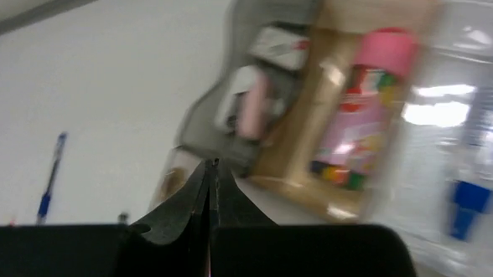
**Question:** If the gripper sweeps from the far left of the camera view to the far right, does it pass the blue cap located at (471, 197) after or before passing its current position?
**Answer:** after

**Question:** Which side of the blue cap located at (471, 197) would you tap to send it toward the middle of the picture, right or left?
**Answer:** right

